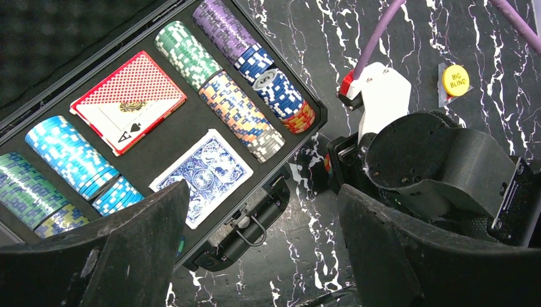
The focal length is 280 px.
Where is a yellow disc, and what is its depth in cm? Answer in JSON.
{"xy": [455, 79], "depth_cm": 43.9}
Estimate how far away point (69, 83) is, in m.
0.269
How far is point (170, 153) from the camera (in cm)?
29.1
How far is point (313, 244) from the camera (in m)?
0.387
